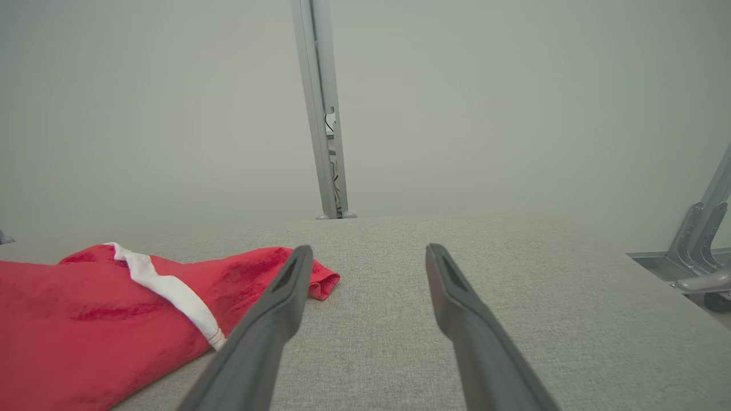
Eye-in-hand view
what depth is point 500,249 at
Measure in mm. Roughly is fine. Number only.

345

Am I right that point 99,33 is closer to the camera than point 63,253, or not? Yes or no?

no

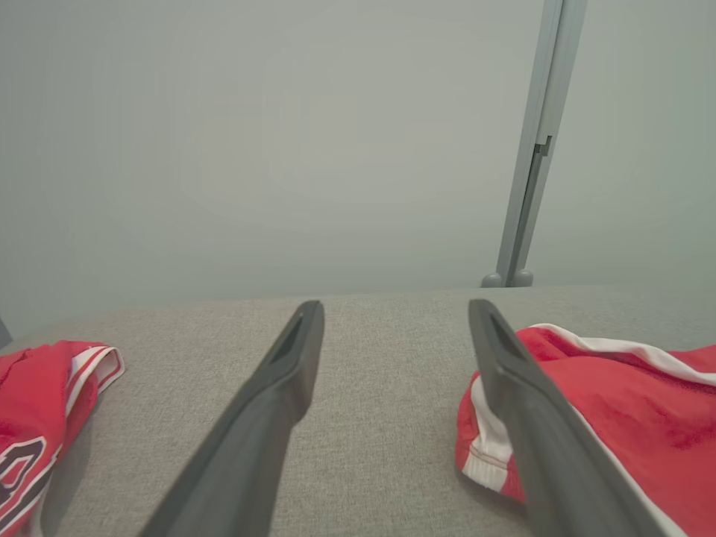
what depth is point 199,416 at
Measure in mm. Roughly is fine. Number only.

259

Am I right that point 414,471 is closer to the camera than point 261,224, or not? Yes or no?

yes

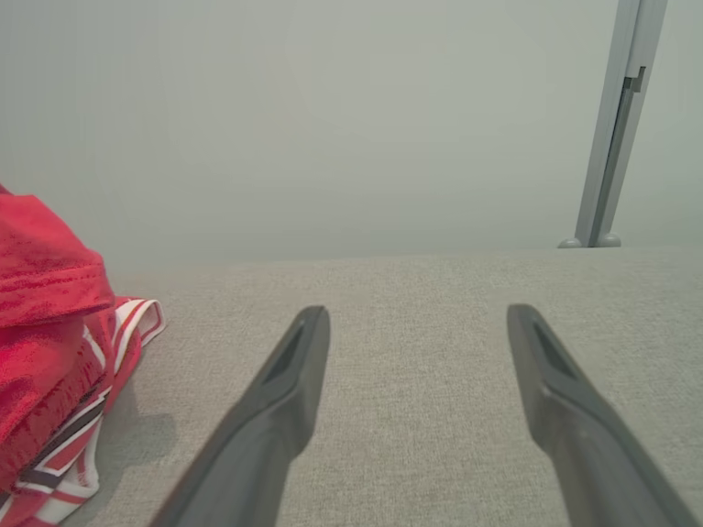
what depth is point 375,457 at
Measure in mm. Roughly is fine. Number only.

223

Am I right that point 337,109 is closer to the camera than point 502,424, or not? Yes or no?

no

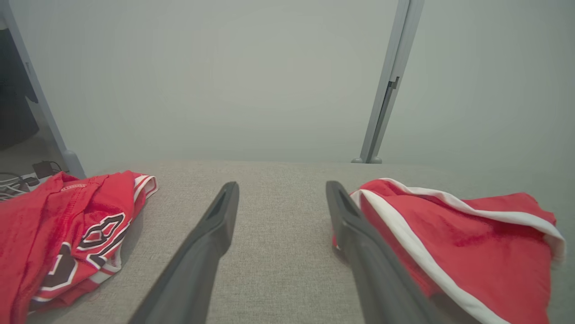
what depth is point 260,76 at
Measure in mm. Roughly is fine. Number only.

614

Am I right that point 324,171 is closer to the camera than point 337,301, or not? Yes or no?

no

